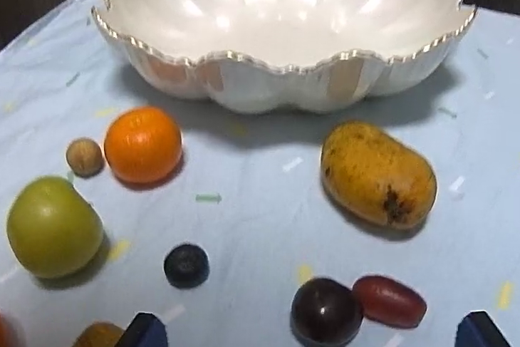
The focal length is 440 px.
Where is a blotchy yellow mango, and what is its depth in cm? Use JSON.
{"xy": [379, 177], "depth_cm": 20.1}
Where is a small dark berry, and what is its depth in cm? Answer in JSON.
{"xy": [186, 266], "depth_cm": 18.9}
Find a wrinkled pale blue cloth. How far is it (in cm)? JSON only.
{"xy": [518, 206], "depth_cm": 23.2}
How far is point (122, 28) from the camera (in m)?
0.281
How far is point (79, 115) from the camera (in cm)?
27.4
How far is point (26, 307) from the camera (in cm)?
17.5
